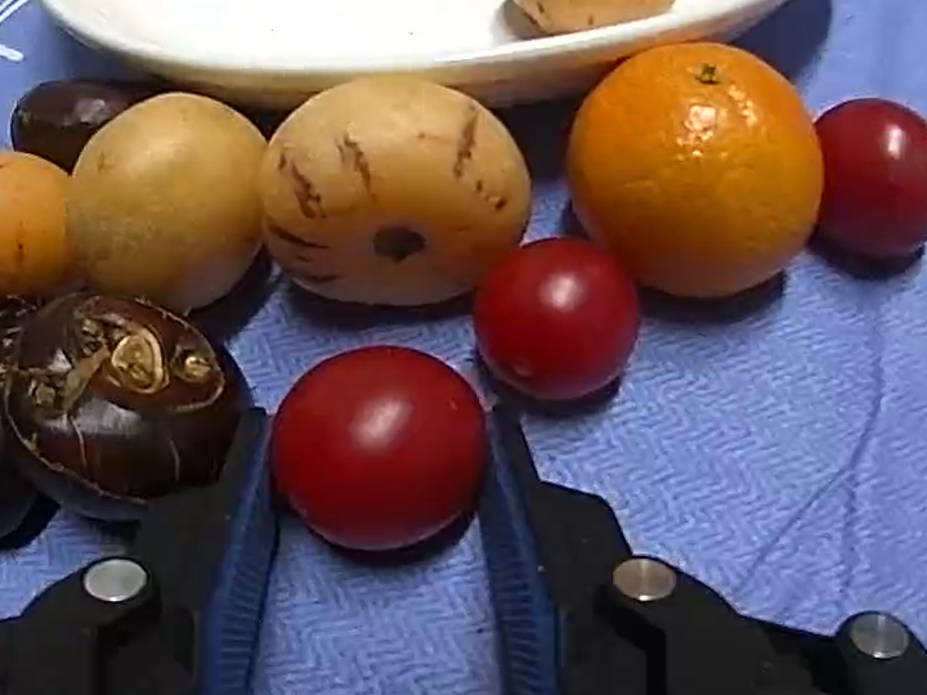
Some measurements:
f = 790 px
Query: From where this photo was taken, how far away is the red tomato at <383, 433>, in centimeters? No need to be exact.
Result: About 10 cm.
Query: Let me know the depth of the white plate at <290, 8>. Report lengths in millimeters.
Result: Roughly 214 mm.
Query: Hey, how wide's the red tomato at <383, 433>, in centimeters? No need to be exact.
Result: Looks like 3 cm.
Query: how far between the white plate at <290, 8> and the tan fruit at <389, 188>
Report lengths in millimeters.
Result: Roughly 111 mm.
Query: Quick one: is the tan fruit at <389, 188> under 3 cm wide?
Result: no
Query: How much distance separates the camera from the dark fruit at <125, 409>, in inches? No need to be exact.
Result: I'd estimate 4 in.
